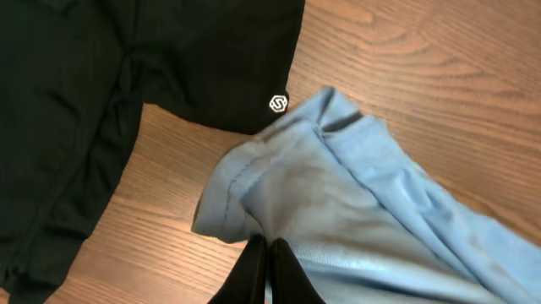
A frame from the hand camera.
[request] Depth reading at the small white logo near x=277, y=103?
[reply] Roughly 11.1 inches
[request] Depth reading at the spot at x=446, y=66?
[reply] Roughly 11.3 inches
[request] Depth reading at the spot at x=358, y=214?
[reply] Roughly 10.7 inches
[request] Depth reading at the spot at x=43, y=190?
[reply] Roughly 11.5 inches
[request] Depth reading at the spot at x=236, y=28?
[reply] Roughly 10.7 inches
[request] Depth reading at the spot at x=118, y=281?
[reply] Roughly 13.0 inches
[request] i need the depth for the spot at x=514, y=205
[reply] Roughly 12.6 inches
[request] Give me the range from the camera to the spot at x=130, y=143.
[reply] Roughly 11.6 inches
